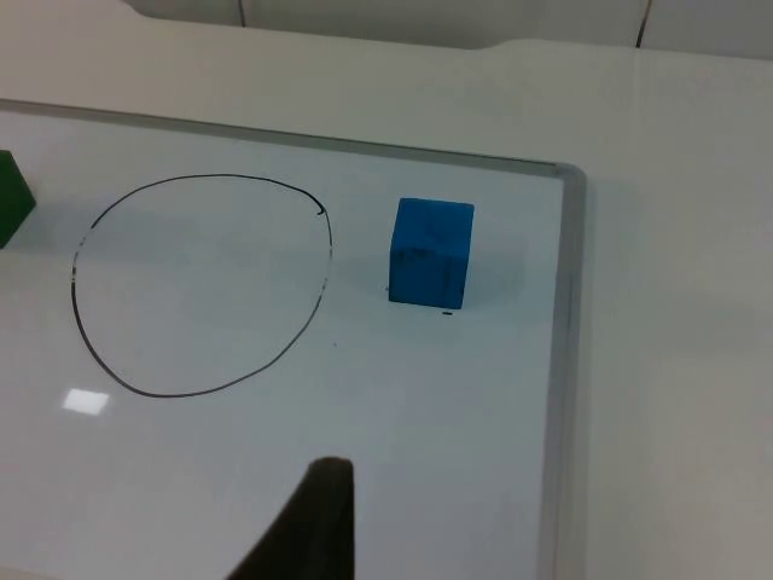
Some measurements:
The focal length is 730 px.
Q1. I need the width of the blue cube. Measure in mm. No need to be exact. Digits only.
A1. 48

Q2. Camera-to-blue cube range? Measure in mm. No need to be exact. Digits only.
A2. 447

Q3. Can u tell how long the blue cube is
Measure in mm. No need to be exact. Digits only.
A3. 68

